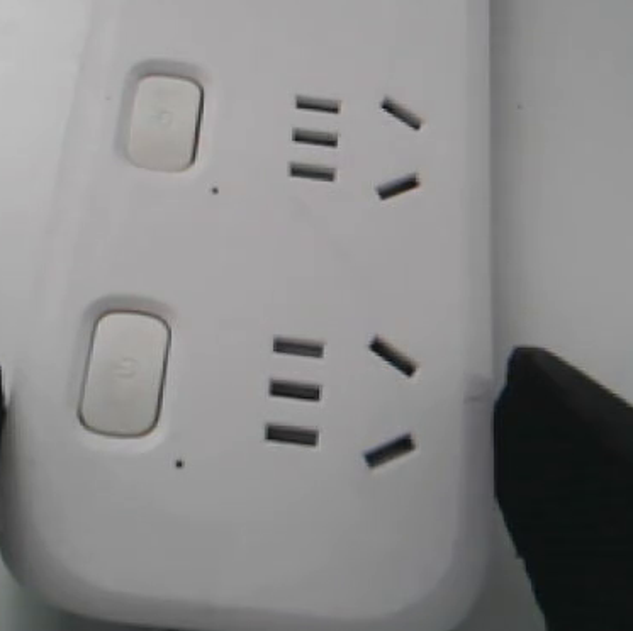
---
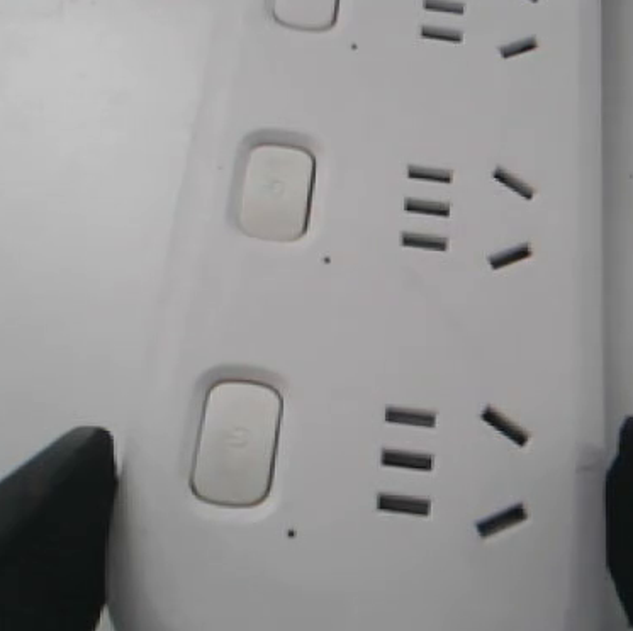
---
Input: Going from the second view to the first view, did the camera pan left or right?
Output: Right
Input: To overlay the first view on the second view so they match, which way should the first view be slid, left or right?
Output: Right
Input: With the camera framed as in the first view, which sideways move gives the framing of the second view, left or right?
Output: Left
